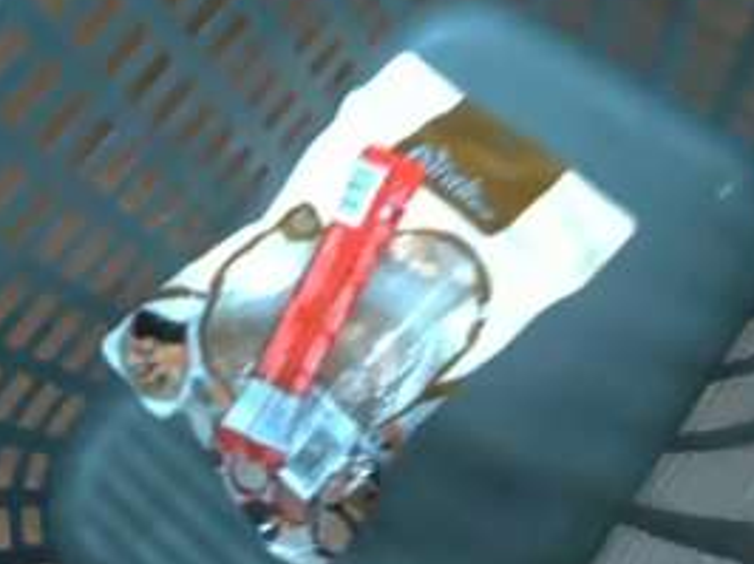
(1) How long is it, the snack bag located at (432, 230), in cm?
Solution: 21.6 cm
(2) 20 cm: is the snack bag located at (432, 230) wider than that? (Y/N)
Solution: N
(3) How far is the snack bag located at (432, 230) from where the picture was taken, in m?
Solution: 0.446 m
